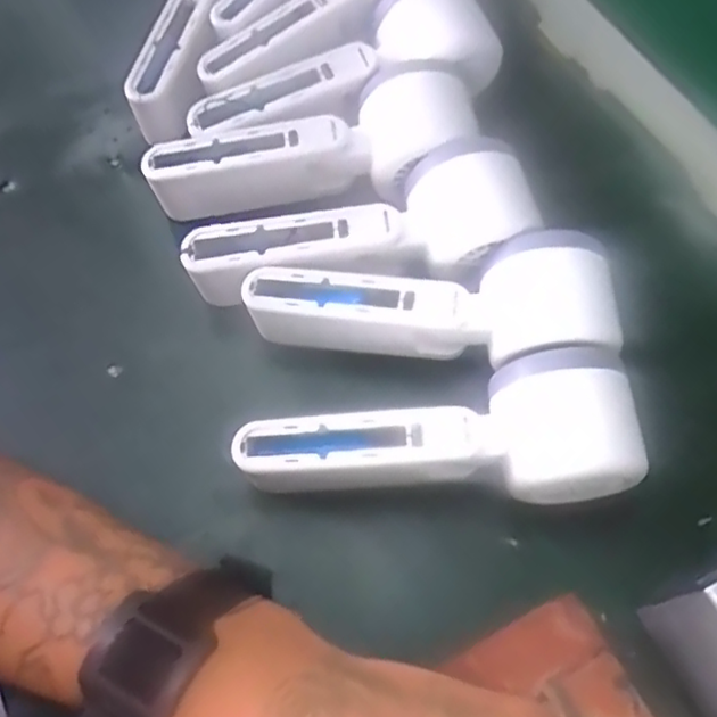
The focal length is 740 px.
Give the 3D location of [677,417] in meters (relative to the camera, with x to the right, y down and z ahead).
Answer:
(0.152, 0.028, 0.353)

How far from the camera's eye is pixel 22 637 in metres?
0.241

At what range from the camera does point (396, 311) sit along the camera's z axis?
1.068ft

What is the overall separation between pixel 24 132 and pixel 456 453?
0.295 metres

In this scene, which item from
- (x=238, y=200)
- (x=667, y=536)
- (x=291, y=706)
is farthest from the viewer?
(x=238, y=200)

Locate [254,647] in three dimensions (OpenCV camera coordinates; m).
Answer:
(-0.033, 0.092, 0.237)

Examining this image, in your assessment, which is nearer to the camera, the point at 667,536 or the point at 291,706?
the point at 291,706

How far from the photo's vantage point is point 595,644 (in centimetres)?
27.2

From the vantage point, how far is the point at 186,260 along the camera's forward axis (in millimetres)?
339

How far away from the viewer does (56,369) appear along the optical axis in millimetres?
354

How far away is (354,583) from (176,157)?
0.721 ft

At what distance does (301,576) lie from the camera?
33.3 cm

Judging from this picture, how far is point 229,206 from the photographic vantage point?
0.379m

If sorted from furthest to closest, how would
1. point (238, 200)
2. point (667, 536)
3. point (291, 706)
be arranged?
1. point (238, 200)
2. point (667, 536)
3. point (291, 706)

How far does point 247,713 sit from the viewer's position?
8.69 inches

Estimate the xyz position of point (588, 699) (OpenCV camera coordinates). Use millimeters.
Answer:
(82, 121, 264)

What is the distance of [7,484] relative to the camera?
0.275 metres

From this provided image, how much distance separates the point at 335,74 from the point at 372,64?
0.067 feet

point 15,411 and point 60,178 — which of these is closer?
point 15,411

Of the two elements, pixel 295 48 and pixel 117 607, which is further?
pixel 295 48

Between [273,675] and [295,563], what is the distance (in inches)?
4.13

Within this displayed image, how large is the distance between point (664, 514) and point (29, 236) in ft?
1.117

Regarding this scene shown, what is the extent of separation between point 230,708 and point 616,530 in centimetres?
18.2
